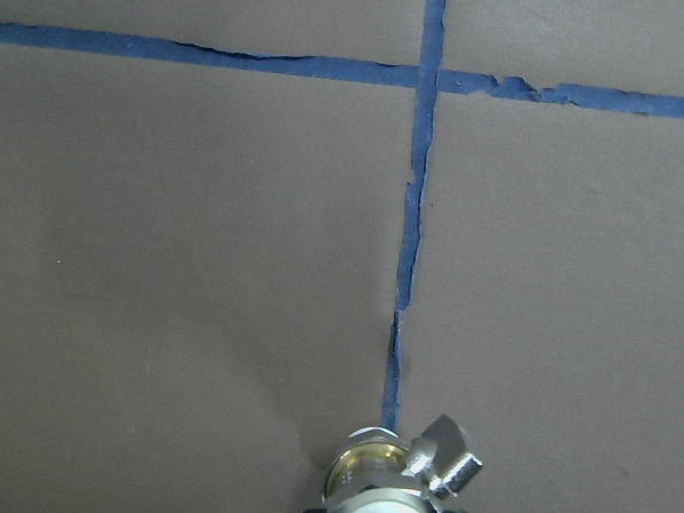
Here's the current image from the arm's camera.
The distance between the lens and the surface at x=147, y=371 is 23.7 cm.
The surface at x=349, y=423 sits 23.7 cm from the camera.
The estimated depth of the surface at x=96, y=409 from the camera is 23.7 cm.
